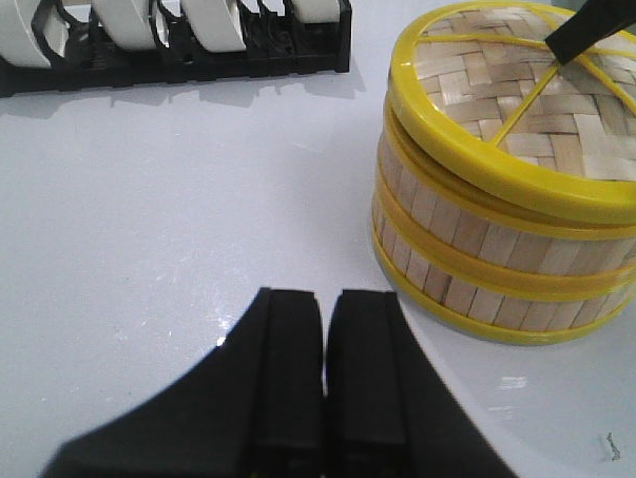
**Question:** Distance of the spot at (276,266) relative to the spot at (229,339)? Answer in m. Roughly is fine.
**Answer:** 0.33m

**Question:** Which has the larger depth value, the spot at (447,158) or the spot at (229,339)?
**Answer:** the spot at (447,158)

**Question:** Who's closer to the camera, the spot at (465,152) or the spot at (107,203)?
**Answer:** the spot at (465,152)

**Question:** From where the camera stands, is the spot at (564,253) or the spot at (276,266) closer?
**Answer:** the spot at (564,253)

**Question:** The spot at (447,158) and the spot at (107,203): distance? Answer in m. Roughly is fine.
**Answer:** 0.31m

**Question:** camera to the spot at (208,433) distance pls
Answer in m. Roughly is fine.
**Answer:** 0.07m

